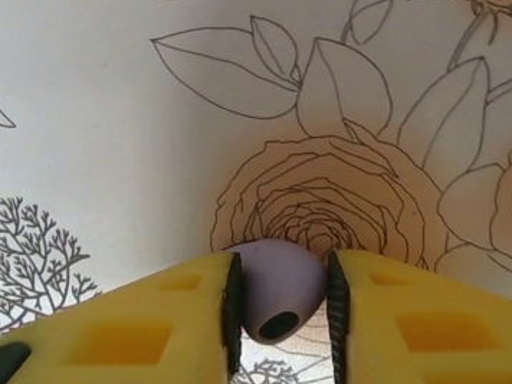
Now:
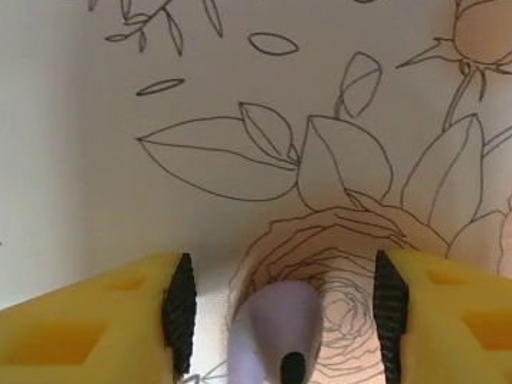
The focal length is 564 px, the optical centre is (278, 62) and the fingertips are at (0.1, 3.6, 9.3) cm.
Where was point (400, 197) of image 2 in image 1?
[397, 135]
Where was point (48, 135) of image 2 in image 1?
[71, 27]
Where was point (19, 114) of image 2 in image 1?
[49, 3]
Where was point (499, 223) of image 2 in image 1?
[497, 178]
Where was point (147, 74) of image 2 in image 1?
out of view
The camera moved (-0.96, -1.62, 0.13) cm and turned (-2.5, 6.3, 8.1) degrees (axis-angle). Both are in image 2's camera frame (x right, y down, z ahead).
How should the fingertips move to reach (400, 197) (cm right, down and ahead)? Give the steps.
Same point in image 1: (397, 135)
Lens distortion: small
With the camera's turn undone = (397, 135) rotated by (2.5, -6.3, -8.1) degrees = (340, 96)
Disparity in y = 96 - 197 = -101 px
Pixels from centre = 96 - 62 = 34 px
Depth = (focal length * move down - pixels from centre * move ahead) / disparity = (564 * (-1.62) - 34 * 0.13) / (-101) = (-913.68 - 4.42) / (-101) = -918.1 / (-101) = 9.1 cm
Right of the camera = (x - centre x) * depth / focal length = (400 - 278) * 9.1 / 564 = 2.0 cm
Down from the camera = (y - centre y) * depth / focal length = (197 - 62) * 9.1 / 564 = 2.2 cm
From the fingertips = (right, down, depth) - fingertips = (2.0, 2.2, 9.1) - (0.1, 3.6, 9.3) = (1.9, -1.4, -0.2) cm
Between the fingers? maybe
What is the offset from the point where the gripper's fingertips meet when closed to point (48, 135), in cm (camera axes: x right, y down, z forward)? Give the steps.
Same point in image 1: (71, 27)
Lens distortion: small
With the camera's turn undone = (71, 27) rotated by (2.5, -6.3, -8.1) degrees = (-8, 36)
Disparity in y = 36 - 135 = -99 px
Pixels from centre = 36 - 62 = -26 px
Depth = (focal length * move down - pixels from centre * move ahead) / disparity = (564 * (-1.62) - (-26) * 0.13) / (-99) = (-913.68 - (-3.38)) / (-99) = -910.3 / (-99) = 9.2 cm
Right of the camera = (x - centre x) * depth / focal length = (48 - 278) * 9.2 / 564 = -3.8 cm
Down from the camera = (y - centre y) * depth / focal length = (135 - 62) * 9.2 / 564 = 1.2 cm
From the fingertips = (right, down, depth) - fingertips = (-3.8, 1.2, 9.2) - (0.1, 3.6, 9.3) = (-3.9, -2.4, -0.1) cm
Between the fingers? no
